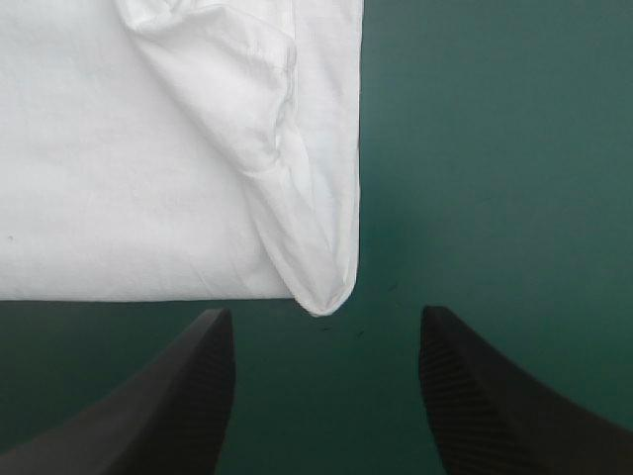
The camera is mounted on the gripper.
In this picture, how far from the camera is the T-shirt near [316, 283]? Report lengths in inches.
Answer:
Somewhere near 10.4 inches.
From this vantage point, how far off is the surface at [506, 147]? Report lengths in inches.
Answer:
Around 10.1 inches.
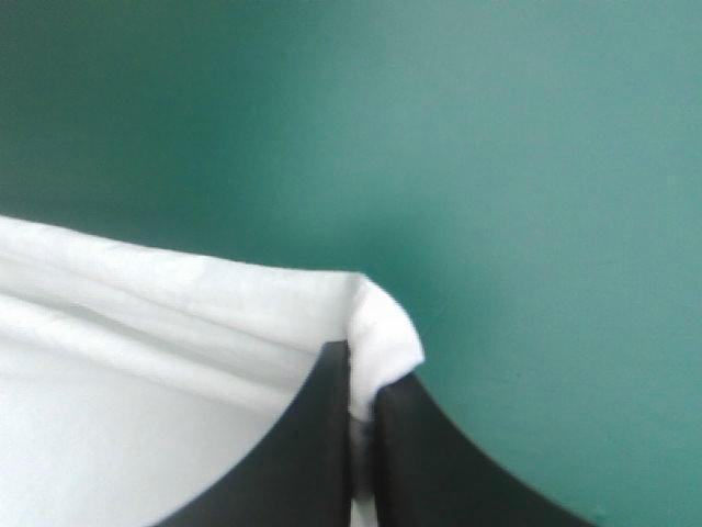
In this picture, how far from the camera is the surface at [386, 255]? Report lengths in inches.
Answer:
Somewhere near 9.2 inches.
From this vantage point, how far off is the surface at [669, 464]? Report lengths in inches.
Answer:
Around 9.1 inches.
